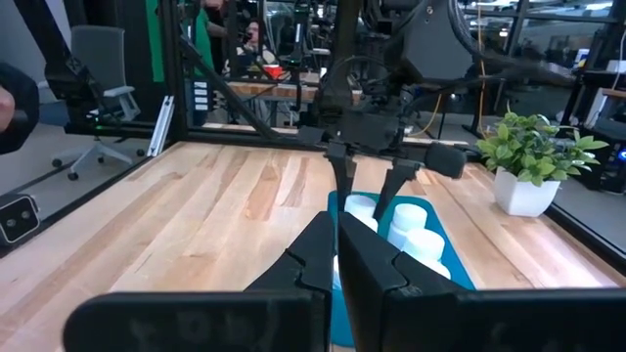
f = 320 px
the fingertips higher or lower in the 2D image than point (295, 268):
higher
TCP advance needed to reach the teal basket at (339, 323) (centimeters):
12.6
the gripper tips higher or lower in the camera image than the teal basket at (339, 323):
higher
